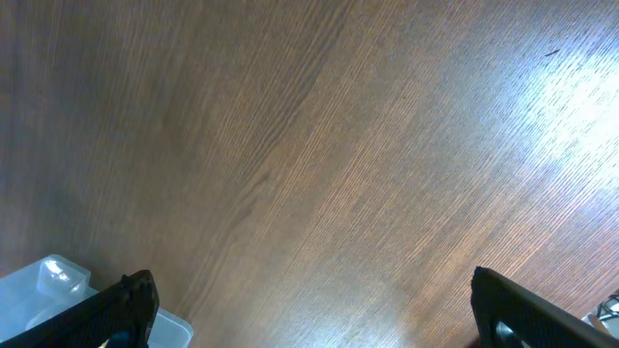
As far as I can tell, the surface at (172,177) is 37.1 cm from the camera.
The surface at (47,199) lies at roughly 41.5 cm from the camera.
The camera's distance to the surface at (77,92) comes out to 35.7 cm.
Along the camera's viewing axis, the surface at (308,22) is 29.3 cm out.
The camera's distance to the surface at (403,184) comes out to 32.6 cm.
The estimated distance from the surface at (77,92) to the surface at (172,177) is 14.4 cm.
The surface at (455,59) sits 28.2 cm from the camera.
